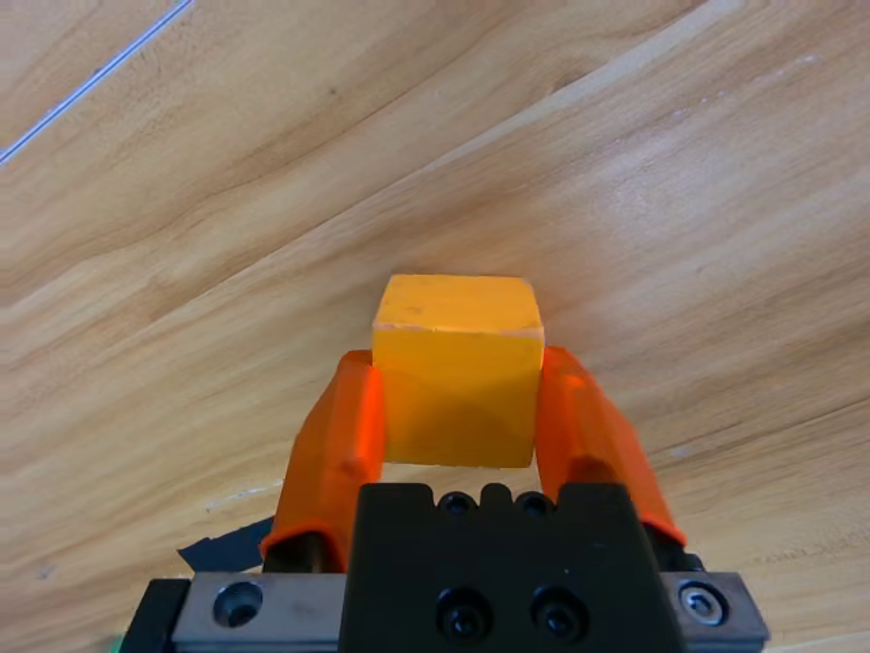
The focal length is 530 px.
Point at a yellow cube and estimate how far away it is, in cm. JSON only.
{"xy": [457, 350], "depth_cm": 12.6}
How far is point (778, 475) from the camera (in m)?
0.171
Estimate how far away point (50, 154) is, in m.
0.162
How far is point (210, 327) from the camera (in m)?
0.179
